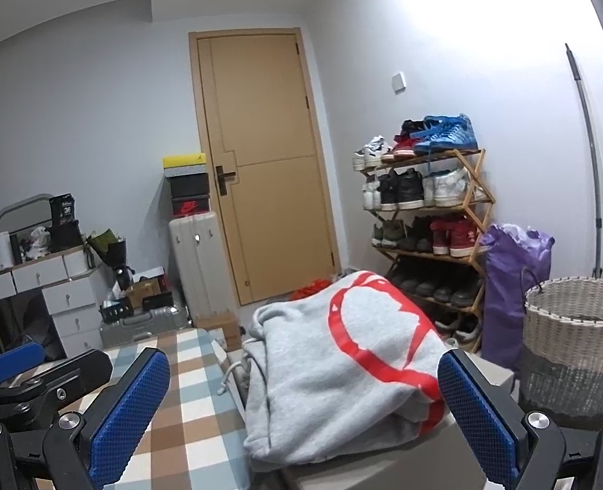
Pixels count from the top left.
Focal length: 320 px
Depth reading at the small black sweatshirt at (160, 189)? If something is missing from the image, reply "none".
none
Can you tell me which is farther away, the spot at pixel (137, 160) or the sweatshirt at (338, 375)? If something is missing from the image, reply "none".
the spot at pixel (137, 160)
